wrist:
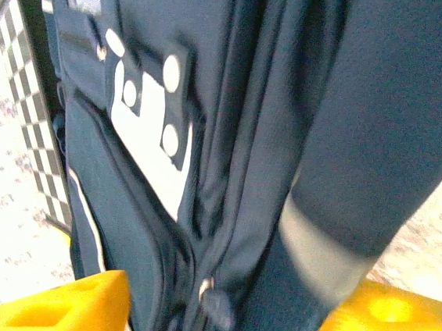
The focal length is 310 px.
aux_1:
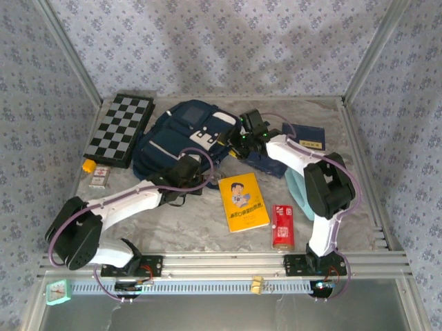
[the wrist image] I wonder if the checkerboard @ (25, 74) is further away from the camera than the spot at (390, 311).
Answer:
yep
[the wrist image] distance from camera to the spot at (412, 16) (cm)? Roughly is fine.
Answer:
6
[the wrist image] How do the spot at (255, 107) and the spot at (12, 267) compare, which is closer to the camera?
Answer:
spot at (255, 107)
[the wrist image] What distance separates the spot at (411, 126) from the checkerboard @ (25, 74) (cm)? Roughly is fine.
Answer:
50
